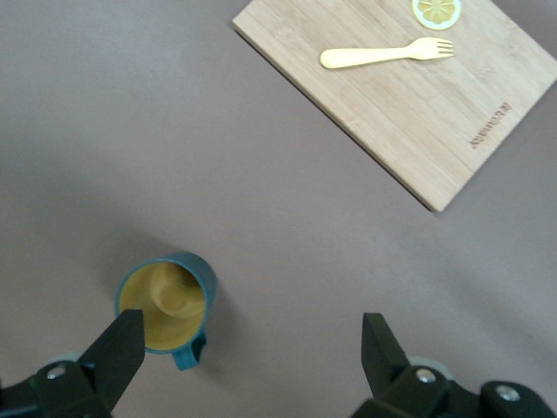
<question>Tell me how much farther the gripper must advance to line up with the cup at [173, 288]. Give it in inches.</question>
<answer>approximately 9.8 in</answer>
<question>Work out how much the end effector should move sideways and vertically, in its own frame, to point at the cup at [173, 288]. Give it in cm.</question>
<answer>10.8 cm to the left, 6.9 cm down</answer>
